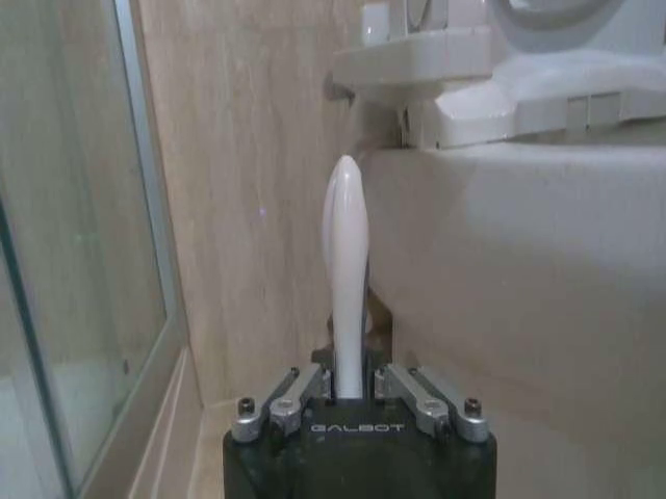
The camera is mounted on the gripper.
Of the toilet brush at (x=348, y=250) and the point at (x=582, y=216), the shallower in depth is the toilet brush at (x=348, y=250).
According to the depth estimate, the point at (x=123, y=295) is 50.6 cm from the camera.
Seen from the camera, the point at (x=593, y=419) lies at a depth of 25.4 cm.
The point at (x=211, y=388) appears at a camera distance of 61.4 cm.
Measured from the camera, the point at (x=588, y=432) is 26.4 cm away.
